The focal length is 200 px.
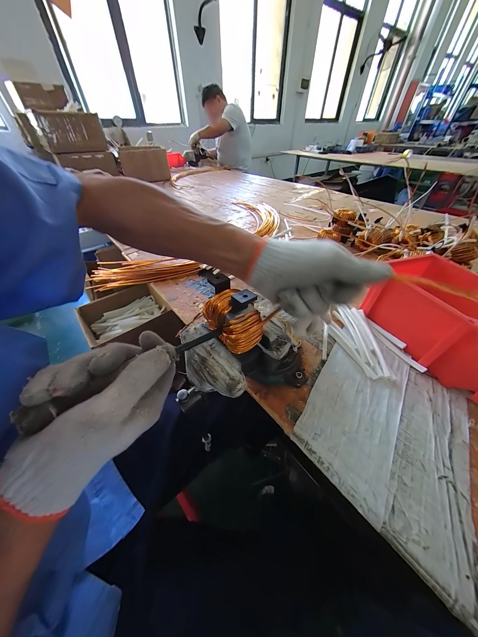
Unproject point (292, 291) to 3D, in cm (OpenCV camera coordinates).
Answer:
(6.2, -3.1, 23.4)

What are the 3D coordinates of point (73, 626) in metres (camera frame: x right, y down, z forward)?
(-0.190, 0.355, 0.234)

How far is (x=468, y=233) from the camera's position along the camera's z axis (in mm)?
512

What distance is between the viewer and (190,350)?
0.816ft

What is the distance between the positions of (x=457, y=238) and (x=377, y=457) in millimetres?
594

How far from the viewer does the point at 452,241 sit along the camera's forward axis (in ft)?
1.710

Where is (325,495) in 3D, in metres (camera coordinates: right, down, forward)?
(0.340, 0.695, 0.798)

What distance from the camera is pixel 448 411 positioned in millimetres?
305

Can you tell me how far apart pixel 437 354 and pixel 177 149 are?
2.594 metres

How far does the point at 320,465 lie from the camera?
0.263m

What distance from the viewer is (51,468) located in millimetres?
140

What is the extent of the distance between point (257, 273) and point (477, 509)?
1.208 feet

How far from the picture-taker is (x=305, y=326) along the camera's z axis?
0.313 meters

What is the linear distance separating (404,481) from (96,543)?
0.411 meters

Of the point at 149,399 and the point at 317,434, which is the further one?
the point at 317,434

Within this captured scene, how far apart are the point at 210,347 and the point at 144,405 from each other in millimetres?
89

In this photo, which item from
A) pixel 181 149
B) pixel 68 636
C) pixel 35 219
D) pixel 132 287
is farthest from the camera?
pixel 181 149

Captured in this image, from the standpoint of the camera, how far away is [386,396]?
323 millimetres

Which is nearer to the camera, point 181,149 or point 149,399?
point 149,399

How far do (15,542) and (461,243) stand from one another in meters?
0.872

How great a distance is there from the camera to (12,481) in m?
0.140

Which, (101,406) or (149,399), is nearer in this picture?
(101,406)

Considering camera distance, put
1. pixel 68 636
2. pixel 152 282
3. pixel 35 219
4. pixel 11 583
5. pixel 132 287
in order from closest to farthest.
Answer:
1. pixel 11 583
2. pixel 35 219
3. pixel 68 636
4. pixel 152 282
5. pixel 132 287
